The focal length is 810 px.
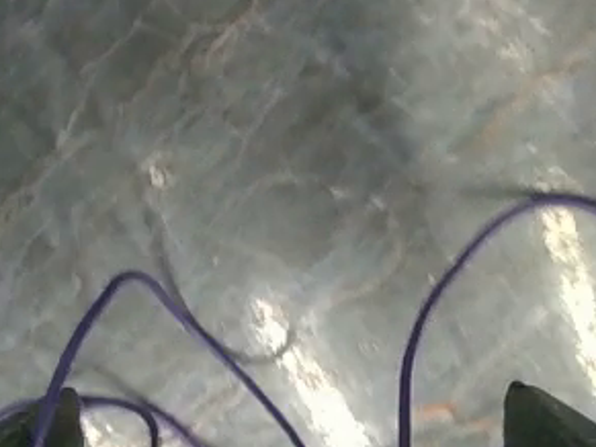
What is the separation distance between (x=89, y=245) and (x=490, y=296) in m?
0.08

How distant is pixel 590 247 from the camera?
6.37 inches

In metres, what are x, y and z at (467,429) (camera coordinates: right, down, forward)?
(0.041, 0.050, 0.190)

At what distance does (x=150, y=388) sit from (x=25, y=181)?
55 mm

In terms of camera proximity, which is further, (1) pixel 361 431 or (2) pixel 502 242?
(1) pixel 361 431

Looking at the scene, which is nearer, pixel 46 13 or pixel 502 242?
pixel 46 13

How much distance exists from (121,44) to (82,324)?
59 mm

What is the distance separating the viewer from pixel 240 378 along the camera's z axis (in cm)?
17.2

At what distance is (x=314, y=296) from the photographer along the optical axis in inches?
6.35

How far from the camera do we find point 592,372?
18.3 centimetres

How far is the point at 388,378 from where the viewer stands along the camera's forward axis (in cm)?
17.7

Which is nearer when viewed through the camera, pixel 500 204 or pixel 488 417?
pixel 500 204

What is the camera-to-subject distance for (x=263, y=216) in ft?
0.49

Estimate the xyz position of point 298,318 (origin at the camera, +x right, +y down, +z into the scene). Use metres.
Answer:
(0.000, 0.020, 0.164)

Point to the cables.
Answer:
(240,370)

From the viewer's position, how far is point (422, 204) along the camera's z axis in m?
0.15

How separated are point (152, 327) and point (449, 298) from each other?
0.201 feet

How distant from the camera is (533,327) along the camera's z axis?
173 mm
